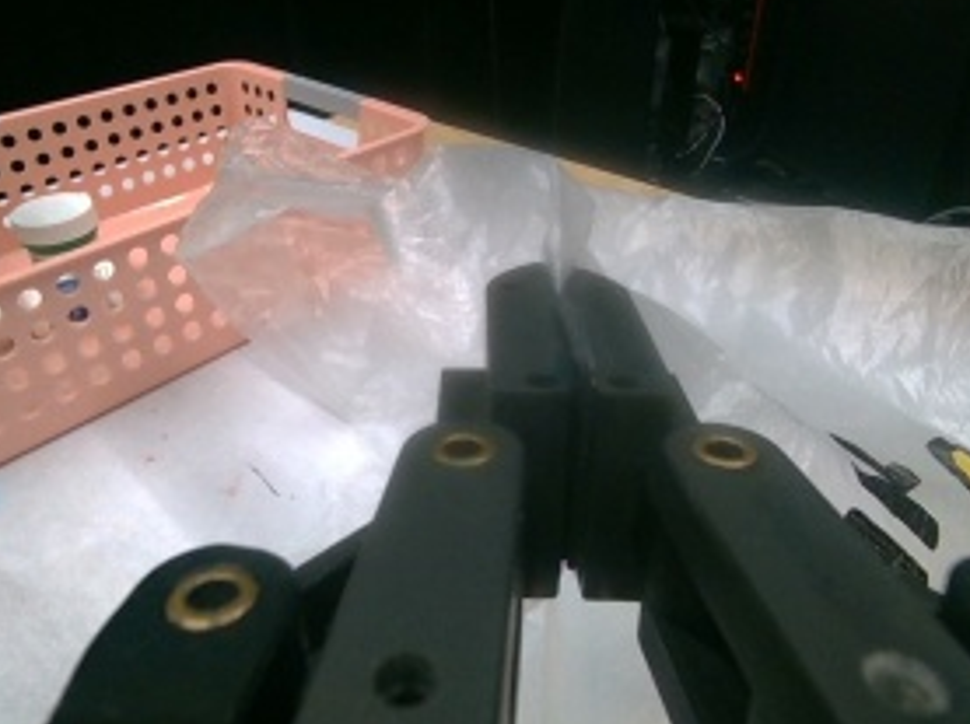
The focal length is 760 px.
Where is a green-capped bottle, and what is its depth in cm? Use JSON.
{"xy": [50, 222], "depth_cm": 39.2}
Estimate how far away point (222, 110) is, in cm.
55.3
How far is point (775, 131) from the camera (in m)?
1.892
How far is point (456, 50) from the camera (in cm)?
152.6
